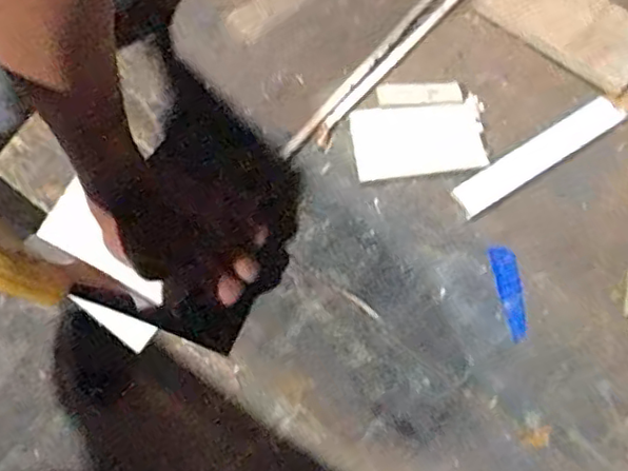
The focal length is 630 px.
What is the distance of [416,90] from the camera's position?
21.94 inches

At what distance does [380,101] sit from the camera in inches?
21.91

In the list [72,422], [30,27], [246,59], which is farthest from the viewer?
[72,422]

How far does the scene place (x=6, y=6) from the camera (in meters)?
0.304

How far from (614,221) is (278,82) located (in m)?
0.313

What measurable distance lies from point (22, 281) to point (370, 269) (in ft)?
0.922

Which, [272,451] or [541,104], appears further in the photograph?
[272,451]

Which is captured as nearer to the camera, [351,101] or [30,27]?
[30,27]

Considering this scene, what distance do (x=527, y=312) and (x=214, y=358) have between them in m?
0.840

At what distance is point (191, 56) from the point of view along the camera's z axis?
564 mm

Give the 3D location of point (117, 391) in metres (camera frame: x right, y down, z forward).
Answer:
(-0.396, 0.314, 1.272)

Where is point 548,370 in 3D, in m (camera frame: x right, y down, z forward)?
(0.190, 0.109, 0.514)

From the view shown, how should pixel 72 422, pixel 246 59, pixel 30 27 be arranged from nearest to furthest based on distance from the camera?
pixel 30 27 → pixel 246 59 → pixel 72 422

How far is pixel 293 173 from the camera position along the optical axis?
545 millimetres

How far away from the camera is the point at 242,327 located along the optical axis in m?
0.505

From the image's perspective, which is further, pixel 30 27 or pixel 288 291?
pixel 288 291

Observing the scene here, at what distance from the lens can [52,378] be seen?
1.255 m

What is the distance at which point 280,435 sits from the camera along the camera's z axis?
1.251 metres

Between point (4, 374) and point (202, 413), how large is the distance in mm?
397

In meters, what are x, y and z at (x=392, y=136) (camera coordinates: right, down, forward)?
(0.068, -0.086, 0.554)

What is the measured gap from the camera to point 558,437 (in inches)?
19.80

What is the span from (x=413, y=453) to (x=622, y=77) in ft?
1.214

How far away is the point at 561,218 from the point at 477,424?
18.7 centimetres
